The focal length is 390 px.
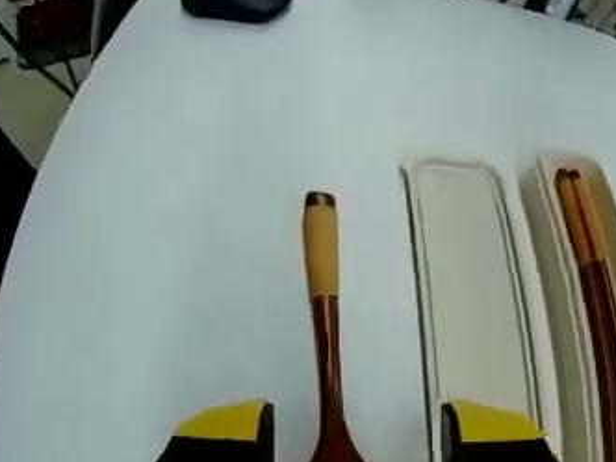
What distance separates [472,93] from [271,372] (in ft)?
0.72

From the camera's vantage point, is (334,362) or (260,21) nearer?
(334,362)

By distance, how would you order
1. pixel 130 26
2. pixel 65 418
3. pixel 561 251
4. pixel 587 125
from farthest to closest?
pixel 130 26 → pixel 587 125 → pixel 561 251 → pixel 65 418

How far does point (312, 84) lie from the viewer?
24.3 cm

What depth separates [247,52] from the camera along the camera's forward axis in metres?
0.26

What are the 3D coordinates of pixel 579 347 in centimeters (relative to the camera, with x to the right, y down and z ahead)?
(13.0, 5.7, 15.1)

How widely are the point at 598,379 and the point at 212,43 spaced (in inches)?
13.02

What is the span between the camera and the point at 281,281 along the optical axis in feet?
0.59

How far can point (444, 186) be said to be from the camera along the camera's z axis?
20.4cm

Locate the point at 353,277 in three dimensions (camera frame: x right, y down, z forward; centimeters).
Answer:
(2.1, 2.1, 18.1)

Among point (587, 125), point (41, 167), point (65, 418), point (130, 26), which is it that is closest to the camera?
point (65, 418)

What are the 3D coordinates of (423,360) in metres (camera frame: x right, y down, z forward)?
(0.050, 0.058, 0.162)

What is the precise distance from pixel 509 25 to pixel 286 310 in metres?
0.33

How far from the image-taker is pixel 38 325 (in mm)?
166

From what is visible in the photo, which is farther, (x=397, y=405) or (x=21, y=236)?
(x=21, y=236)

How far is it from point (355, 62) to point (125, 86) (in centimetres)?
16.5

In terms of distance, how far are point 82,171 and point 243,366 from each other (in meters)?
0.15

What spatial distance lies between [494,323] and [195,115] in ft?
0.67

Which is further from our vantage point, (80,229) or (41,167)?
(41,167)

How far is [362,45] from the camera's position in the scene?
266 millimetres

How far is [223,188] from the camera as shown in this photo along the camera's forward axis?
204 mm

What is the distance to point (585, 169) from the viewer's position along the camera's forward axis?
19.6cm

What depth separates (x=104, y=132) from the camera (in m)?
0.23
